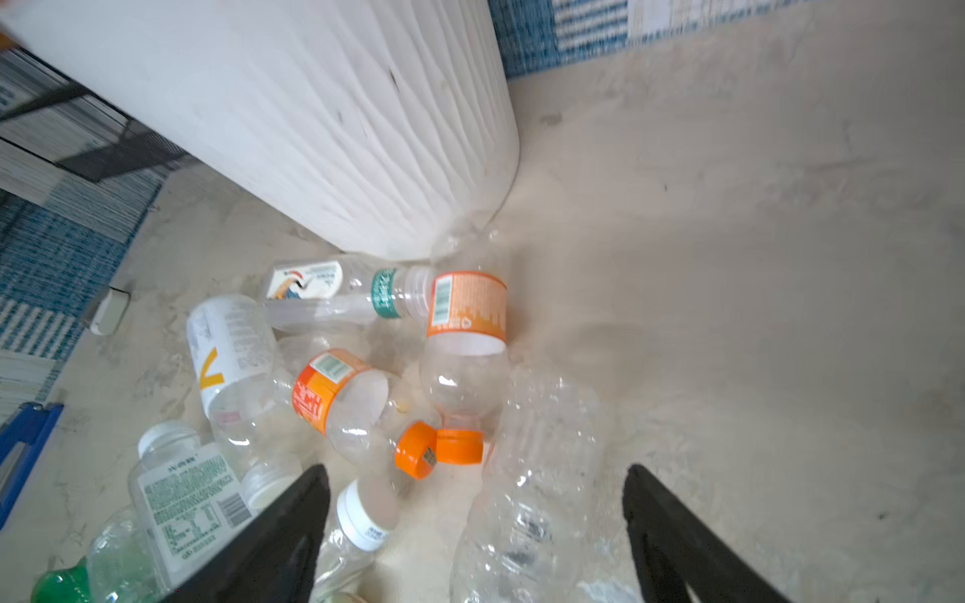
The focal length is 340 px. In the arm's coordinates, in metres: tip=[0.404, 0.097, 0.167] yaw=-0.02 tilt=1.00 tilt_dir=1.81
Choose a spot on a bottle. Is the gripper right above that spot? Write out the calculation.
Bottle: pixel (363, 518)
Going straight down, the gripper lands at: (560, 489)
Gap right in the picture ≈ -0.112 m
Gap up in the picture ≈ -0.013 m
Picture right, in the arm's axes = (cos(yaw), sin(yaw)) = (cos(-0.02), sin(-0.02)) = (1.000, -0.020)
Picture up, in the arm's axes = (-sin(yaw), cos(yaw)) = (0.020, 1.000)
Move = gap right × picture right + gap up × picture up = -0.112 × (1.000, -0.020) + (-0.013) × (0.020, 1.000) = (-0.112, -0.011) m
New position = tip + move = (0.404, 0.097) + (-0.112, -0.011) = (0.292, 0.086) m
Length of the move = √((-0.112)² + (-0.011)²) = 0.113 m
Lined up (within 0.02 m)? 0.113 ≥ 0.02, so no
